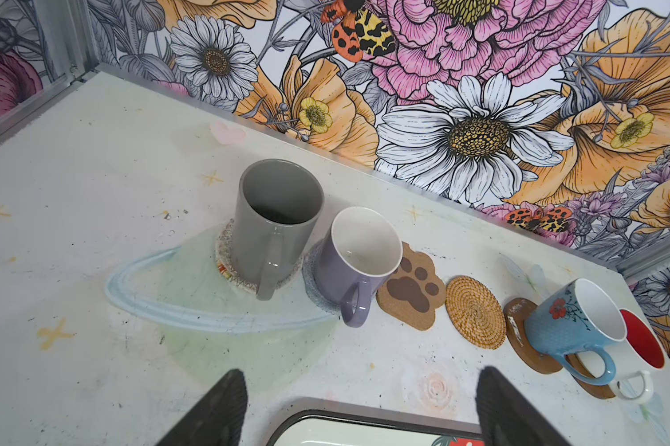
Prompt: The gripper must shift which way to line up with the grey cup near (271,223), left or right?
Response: left

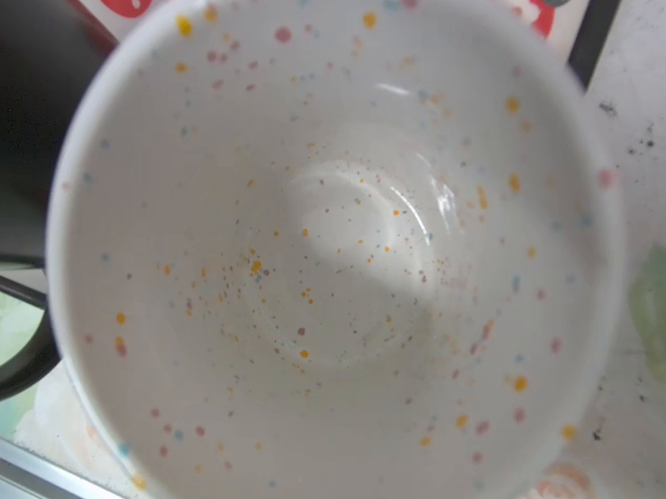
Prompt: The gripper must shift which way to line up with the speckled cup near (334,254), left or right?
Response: right

